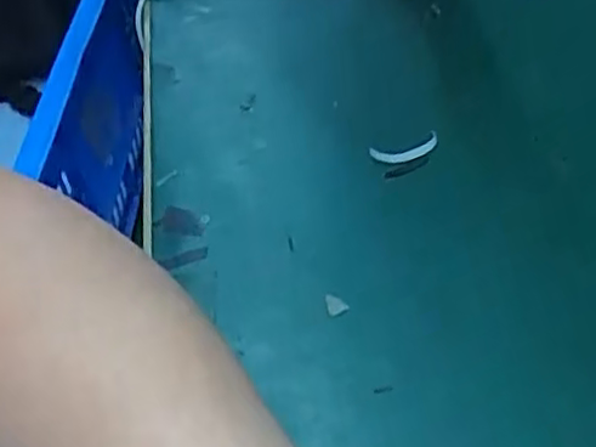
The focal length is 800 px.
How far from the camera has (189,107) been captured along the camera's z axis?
423mm

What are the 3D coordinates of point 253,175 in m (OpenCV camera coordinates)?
(-0.022, -0.023, 0.387)

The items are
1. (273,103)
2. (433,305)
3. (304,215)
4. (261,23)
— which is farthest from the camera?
(261,23)

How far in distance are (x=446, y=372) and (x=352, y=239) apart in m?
0.078

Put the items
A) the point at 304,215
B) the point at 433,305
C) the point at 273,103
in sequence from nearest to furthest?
the point at 433,305 → the point at 304,215 → the point at 273,103

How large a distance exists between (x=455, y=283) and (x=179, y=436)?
15.7 cm

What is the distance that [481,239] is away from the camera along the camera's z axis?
35.1 cm

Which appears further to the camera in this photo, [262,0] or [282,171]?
[262,0]

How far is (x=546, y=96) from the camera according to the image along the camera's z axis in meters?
0.415

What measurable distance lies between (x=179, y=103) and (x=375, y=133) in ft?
0.350

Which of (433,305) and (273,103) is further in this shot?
(273,103)

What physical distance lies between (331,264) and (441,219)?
0.056m

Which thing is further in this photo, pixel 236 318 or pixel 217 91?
pixel 217 91

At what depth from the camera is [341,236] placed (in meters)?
0.359

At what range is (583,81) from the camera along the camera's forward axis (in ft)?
1.381

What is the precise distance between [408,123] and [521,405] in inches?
6.26

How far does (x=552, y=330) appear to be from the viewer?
319mm

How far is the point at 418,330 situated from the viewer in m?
0.321

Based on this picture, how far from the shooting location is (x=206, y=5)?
487 millimetres

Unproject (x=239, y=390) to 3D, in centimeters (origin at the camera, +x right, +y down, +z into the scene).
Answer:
(-1.8, 5.0, 24.0)

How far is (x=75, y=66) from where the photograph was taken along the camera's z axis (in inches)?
20.61

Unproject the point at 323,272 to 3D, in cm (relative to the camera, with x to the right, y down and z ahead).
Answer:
(1.1, 2.1, 34.4)

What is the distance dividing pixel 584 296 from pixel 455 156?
98 mm
